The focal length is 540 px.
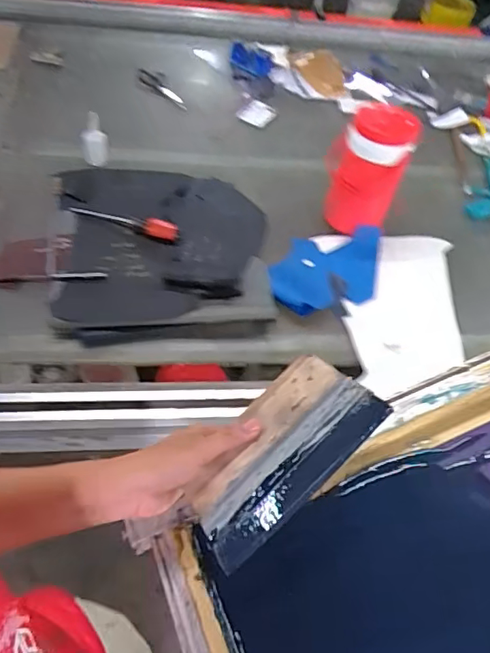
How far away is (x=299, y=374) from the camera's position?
50.9 cm

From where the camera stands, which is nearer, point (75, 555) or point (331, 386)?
point (331, 386)

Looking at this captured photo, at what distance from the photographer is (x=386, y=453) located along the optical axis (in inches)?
22.20

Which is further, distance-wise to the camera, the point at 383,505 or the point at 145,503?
the point at 383,505

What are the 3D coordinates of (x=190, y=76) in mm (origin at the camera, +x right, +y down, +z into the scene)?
(-136, -626, 1354)

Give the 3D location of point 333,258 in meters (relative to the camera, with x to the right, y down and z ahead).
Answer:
(0.185, -0.144, 1.133)

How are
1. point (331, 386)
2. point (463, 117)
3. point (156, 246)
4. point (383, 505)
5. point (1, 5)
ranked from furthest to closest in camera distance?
1. point (463, 117)
2. point (1, 5)
3. point (156, 246)
4. point (383, 505)
5. point (331, 386)

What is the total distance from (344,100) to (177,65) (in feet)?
1.460

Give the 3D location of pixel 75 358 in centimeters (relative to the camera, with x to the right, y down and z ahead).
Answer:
(-28.2, 5.4, 89.5)

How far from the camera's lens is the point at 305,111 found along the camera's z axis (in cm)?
143.0

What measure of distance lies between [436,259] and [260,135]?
0.525 metres

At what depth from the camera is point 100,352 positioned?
2.951ft

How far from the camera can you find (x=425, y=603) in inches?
19.13

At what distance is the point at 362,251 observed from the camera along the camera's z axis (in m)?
1.118

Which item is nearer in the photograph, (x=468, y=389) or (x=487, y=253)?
(x=468, y=389)

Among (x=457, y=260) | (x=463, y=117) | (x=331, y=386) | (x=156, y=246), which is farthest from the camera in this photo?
(x=463, y=117)

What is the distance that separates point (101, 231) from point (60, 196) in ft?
0.380

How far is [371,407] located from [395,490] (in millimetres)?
148

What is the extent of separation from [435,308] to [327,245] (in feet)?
0.848

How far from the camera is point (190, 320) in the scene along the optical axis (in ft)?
3.051

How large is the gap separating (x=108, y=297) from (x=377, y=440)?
560 mm

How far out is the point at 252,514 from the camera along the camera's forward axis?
0.440 m

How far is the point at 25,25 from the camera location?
53.49 inches
